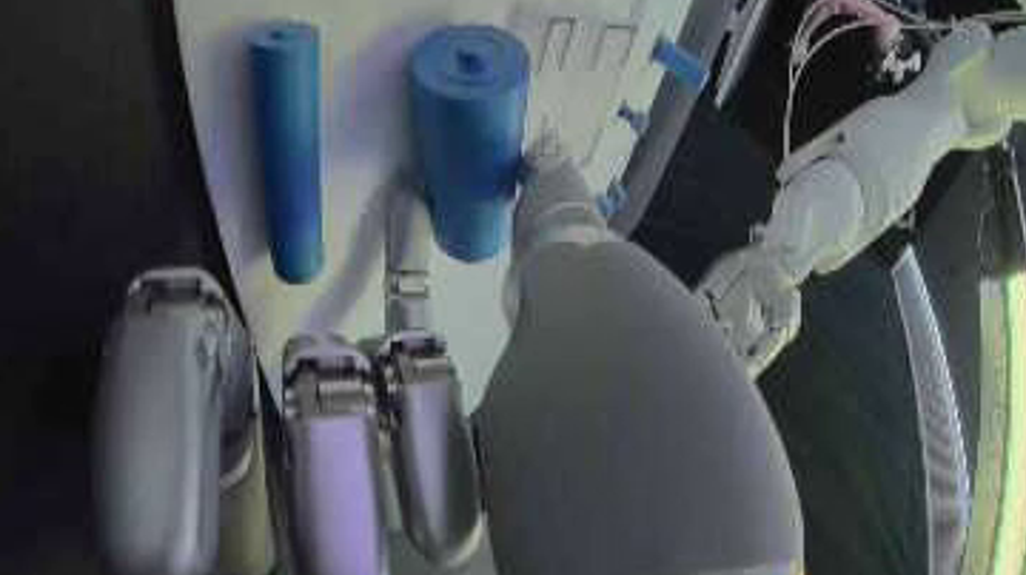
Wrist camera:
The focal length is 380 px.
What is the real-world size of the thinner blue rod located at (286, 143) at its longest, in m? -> approximately 0.050 metres
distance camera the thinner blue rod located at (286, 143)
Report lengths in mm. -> approximately 73 millimetres
